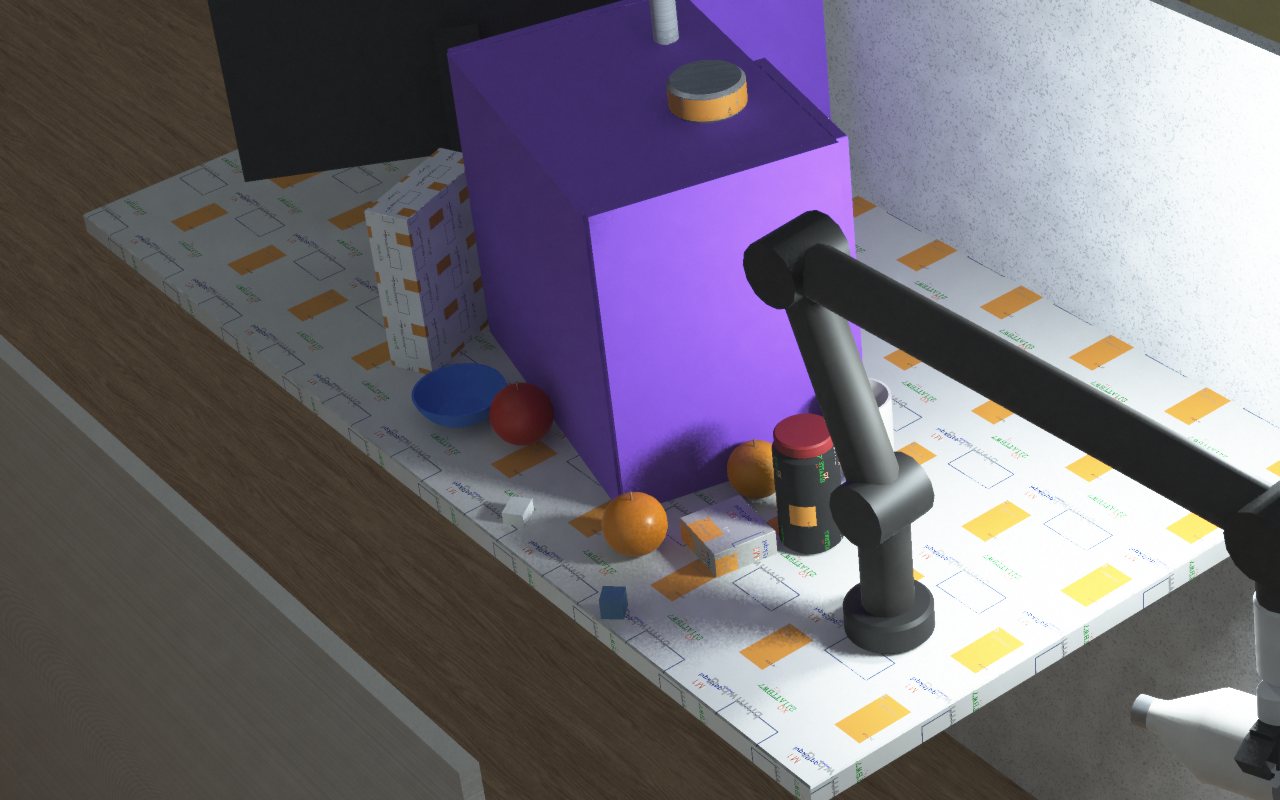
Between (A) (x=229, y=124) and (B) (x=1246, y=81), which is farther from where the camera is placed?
(A) (x=229, y=124)

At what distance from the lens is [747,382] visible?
3028mm

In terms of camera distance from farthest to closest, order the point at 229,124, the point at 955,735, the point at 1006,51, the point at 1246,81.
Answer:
the point at 229,124
the point at 955,735
the point at 1006,51
the point at 1246,81

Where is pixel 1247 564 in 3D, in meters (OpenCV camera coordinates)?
(0.506, 0.137, 2.342)

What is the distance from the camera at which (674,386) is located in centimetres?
299.2

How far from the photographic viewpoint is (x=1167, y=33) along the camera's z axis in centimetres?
295.2

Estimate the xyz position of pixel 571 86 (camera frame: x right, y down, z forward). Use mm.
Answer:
(-75, -343, 3076)

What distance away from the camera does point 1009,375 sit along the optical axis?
249.6 cm

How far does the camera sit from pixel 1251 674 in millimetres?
3298

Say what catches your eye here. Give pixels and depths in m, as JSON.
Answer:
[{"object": "block", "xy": [613, 602], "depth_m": 2.895}, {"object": "box", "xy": [728, 536], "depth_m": 2.954}]

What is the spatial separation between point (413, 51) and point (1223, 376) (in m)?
1.062

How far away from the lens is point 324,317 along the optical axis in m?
3.447

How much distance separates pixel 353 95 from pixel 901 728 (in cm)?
118.9

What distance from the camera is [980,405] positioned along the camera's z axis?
10.358 feet

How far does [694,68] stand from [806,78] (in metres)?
0.447

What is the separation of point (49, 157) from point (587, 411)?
9.238 ft

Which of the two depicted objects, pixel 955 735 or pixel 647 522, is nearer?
pixel 647 522

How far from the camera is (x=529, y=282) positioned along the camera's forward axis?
313.2 cm
